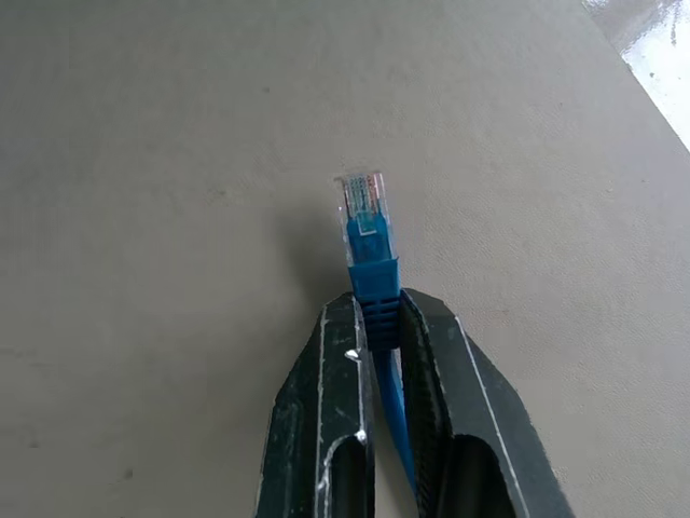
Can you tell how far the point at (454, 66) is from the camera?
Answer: approx. 4.9 inches
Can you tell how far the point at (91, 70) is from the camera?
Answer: approx. 4.3 inches
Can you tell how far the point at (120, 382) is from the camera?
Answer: approx. 3.8 inches
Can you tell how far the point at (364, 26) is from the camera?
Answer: approx. 4.9 inches
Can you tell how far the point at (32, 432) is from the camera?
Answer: approx. 3.6 inches
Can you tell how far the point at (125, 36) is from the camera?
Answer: approx. 4.5 inches
